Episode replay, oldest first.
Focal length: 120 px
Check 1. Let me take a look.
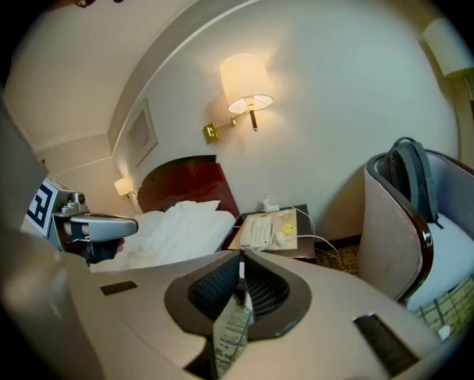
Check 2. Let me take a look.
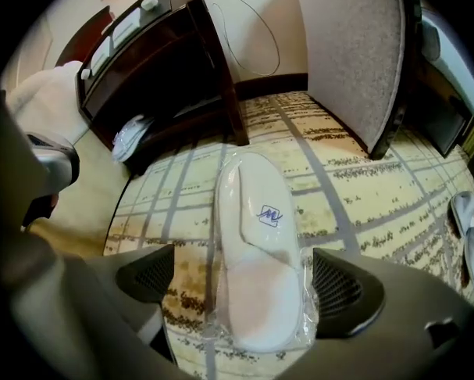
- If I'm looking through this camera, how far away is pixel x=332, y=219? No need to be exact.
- 16 cm.
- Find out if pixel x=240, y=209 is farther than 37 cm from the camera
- no
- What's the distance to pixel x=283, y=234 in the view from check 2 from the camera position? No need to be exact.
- Roughly 13 cm.
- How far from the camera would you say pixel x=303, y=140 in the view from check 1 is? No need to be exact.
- The camera is 62 cm from pixel x=303, y=140 in the view from check 1.
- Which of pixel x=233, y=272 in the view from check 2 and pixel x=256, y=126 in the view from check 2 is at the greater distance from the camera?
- Pixel x=256, y=126 in the view from check 2, it's more distant.
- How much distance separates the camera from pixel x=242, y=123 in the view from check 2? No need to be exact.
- 29 cm.
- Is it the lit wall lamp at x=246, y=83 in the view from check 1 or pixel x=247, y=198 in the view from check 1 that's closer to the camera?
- Looks like the lit wall lamp at x=246, y=83 in the view from check 1.
